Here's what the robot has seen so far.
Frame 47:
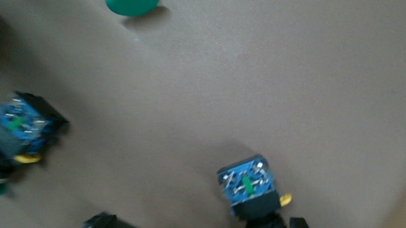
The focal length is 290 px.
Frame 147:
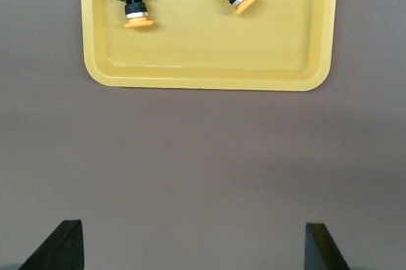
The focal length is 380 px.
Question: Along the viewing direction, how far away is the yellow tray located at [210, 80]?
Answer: 20.9 in

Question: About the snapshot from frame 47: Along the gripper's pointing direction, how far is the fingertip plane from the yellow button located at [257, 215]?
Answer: 1.1 in

